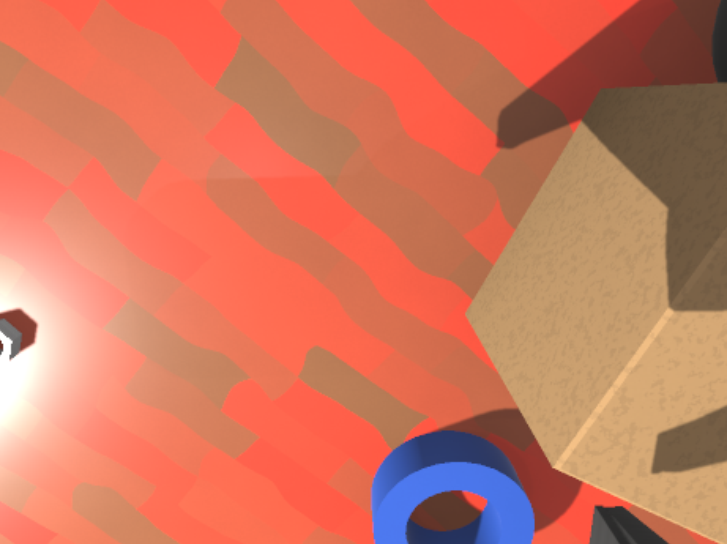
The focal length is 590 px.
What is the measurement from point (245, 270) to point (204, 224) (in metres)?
0.019

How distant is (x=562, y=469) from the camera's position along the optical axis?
0.363 feet

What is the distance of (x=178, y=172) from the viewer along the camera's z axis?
7.03 inches

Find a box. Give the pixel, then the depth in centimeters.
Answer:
(686, 312), 10.3 centimeters

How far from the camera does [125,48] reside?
169 mm

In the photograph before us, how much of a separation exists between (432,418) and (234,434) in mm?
70

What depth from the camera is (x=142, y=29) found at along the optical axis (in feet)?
0.550

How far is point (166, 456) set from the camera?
0.205 meters

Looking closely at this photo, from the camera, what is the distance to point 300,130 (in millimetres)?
177

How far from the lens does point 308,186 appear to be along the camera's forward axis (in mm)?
181

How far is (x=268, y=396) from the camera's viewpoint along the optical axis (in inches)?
7.87

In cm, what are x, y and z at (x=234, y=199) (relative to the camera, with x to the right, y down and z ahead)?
(-4.0, -2.2, 18.1)

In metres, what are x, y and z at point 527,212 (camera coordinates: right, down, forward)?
(0.049, -0.018, 0.184)
